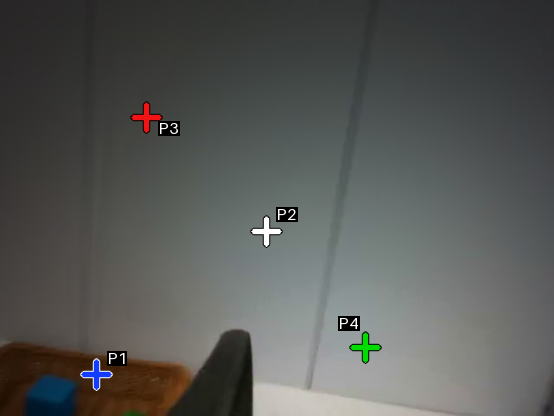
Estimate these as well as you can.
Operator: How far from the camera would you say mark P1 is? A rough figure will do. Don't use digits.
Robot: eighty-three centimetres
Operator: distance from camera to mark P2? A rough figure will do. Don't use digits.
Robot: eighty-three centimetres
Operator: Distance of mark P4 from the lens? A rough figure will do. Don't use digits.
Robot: eighty-nine centimetres
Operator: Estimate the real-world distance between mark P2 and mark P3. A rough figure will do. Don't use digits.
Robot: twenty-five centimetres
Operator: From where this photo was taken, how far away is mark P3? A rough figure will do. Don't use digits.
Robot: seventy-eight centimetres
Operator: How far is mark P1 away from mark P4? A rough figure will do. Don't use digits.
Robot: forty-four centimetres
